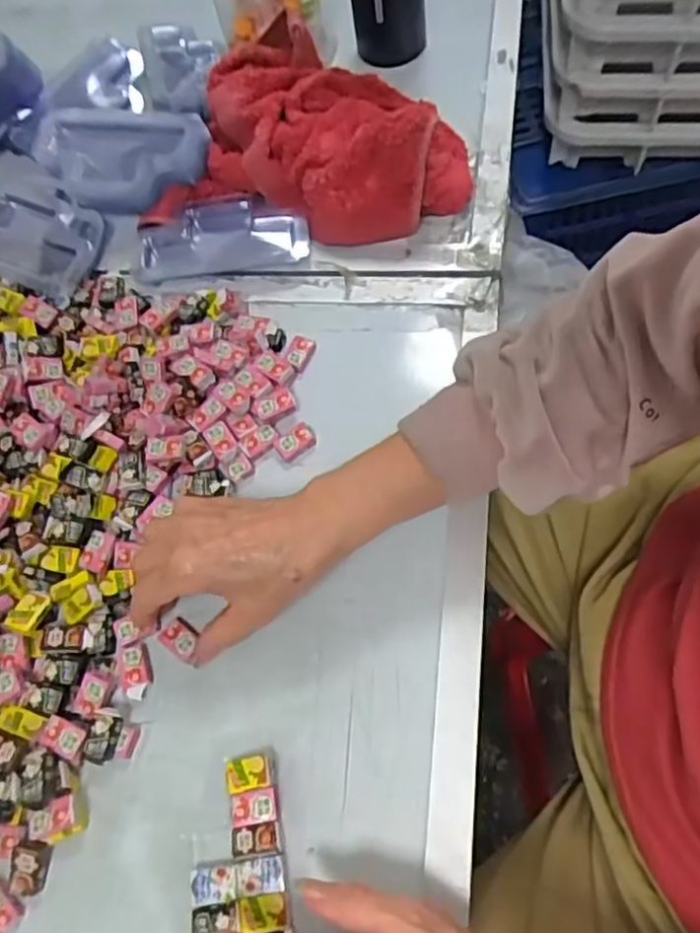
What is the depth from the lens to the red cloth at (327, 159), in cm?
53.7
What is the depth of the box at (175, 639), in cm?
42.2
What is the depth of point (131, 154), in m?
0.540
